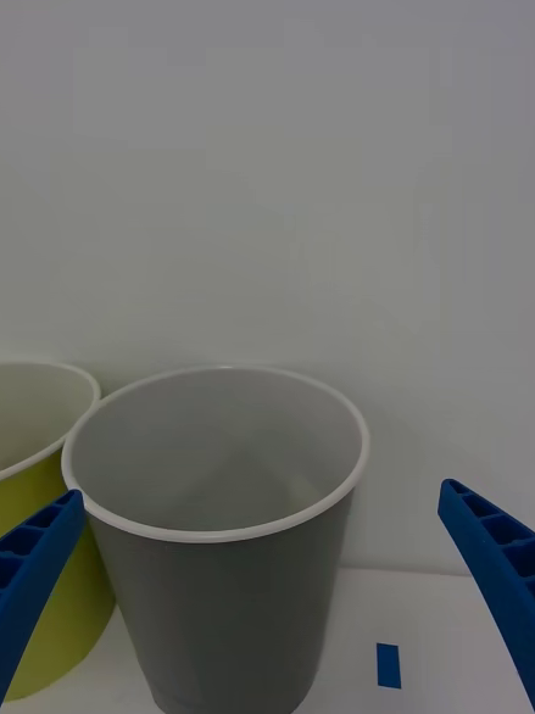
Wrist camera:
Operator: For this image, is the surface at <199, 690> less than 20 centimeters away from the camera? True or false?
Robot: false
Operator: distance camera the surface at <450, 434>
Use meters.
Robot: 0.423 meters
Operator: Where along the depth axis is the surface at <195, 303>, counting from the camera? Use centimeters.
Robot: 40.0 centimeters
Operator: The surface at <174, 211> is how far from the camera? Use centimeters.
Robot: 37.0 centimeters
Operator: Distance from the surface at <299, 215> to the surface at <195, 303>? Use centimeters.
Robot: 11.2 centimeters
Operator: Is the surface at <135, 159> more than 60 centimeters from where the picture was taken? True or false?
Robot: false
